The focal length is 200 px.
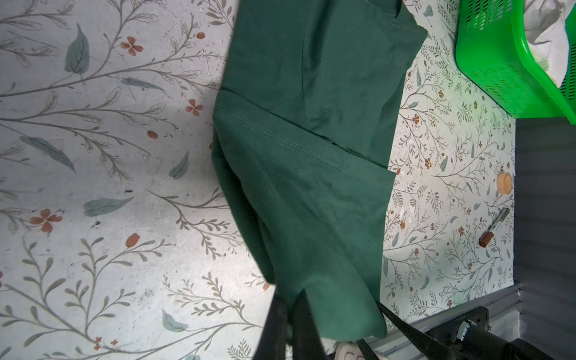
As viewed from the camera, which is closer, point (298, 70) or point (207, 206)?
point (207, 206)

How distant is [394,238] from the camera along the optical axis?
311mm

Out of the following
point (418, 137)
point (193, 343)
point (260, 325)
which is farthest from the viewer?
point (418, 137)

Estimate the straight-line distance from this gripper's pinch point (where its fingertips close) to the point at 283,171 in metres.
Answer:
0.134

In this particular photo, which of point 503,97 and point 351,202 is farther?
point 503,97

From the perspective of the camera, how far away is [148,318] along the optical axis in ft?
0.566

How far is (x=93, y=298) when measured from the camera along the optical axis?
157 millimetres

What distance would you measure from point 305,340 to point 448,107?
0.469 metres

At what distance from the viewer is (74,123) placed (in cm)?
15.2

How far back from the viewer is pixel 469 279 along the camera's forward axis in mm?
412

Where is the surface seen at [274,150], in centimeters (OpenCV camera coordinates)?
(-1.4, -2.9, 21.1)

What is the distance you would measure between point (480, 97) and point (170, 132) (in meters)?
0.593

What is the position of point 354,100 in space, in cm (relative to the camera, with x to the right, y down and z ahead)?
(8.5, -9.5, 25.9)

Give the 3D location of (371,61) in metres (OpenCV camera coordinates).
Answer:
(0.111, -0.147, 0.270)

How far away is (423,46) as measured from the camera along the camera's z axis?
34.5cm

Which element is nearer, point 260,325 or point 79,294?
point 79,294

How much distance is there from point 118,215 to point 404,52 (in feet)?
1.296

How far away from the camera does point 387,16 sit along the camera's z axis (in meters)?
0.280

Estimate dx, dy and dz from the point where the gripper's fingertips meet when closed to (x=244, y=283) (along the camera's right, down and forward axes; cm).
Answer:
(-4.4, 4.9, 11.5)

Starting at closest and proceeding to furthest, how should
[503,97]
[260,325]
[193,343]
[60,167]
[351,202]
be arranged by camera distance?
[60,167] < [193,343] < [260,325] < [351,202] < [503,97]

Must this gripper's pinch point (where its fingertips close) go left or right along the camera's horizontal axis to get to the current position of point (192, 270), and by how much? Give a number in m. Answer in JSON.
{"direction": "left", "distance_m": 0.088}

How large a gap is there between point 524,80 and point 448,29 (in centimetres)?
15.7

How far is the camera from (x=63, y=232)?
5.88 inches

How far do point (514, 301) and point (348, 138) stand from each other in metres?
0.653

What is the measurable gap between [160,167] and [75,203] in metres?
0.061

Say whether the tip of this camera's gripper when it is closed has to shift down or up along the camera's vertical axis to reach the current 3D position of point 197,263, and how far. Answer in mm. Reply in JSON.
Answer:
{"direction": "down", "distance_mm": 22}

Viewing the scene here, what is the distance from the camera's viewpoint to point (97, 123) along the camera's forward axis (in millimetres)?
158
